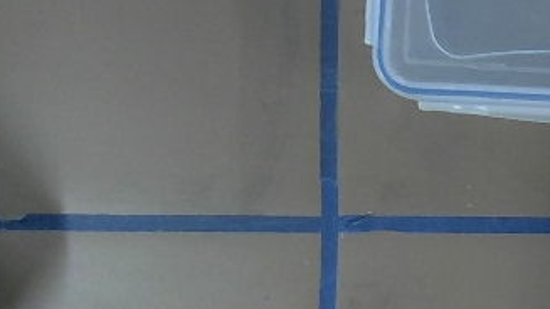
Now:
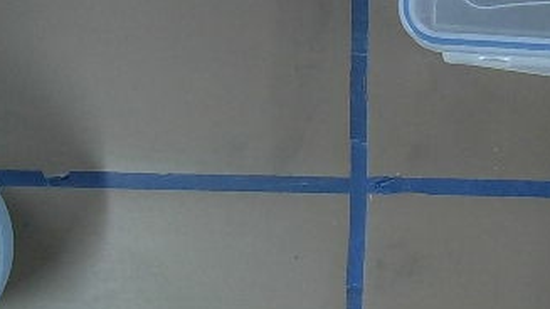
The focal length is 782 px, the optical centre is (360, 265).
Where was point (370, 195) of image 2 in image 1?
[342, 234]
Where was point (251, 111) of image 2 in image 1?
[216, 149]
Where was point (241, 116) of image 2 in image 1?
[206, 155]
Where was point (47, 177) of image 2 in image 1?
[3, 220]
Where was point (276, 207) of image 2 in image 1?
[245, 247]
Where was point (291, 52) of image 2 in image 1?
[258, 88]
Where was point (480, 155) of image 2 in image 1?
[453, 192]
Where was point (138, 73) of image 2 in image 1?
[96, 110]
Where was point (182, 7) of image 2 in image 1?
[141, 41]
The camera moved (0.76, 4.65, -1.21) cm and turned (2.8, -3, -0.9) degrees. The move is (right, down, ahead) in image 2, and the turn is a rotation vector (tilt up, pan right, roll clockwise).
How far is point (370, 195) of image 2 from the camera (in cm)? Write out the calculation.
In image 1: (342, 234)
Lens distortion: small
With the camera's turn undone = (342, 234) rotated by (-2.8, 3, 0.9) degrees = (383, 272)
Parallax in y = 272 - 195 = 77 px
Pixels from centre = 272 - 265 = 7 px
Depth = (focal length · move down - pixels from centre · move ahead) / parallax = (782 · 4.65 - 7 · (-1.21)) / 77 = (3636.3 - (-8.47)) / 77 = 3644.77 / 77 = 47.3 cm
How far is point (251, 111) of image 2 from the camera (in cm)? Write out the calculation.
In image 1: (216, 149)
Lens distortion: small
With the camera's turn undone = (216, 149) rotated by (-2.8, 3, 0.9) degrees = (260, 187)
Parallax in y = 187 - 111 = 76 px
Pixels from centre = 187 - 265 = -78 px
Depth = (focal length · move down - pixels from centre · move ahead) / parallax = (782 · 4.65 - (-78) · (-1.21)) / 76 = (3636.3 - 94.38) / 76 = 3541.92 / 76 = 46.6 cm
